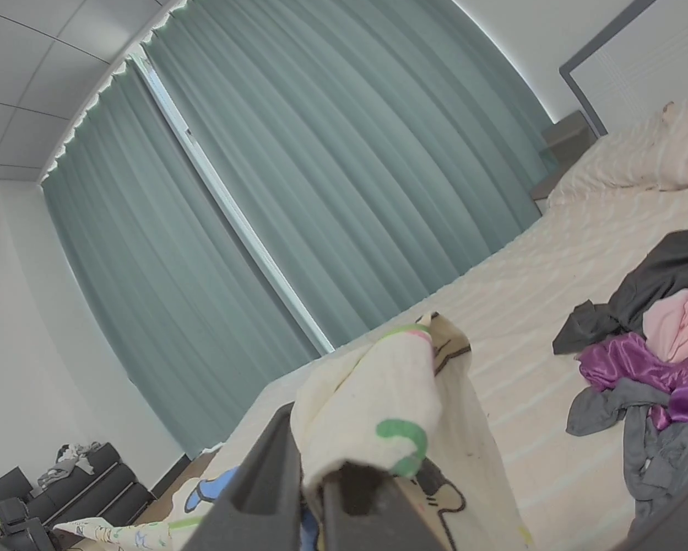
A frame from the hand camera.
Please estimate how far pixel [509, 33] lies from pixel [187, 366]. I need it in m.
2.770 meters
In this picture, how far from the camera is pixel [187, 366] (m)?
1.766 meters
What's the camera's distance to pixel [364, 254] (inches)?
59.4 inches
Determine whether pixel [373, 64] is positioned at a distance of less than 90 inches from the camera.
Yes
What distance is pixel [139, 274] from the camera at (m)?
1.679 meters
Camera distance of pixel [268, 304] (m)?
1.600 meters
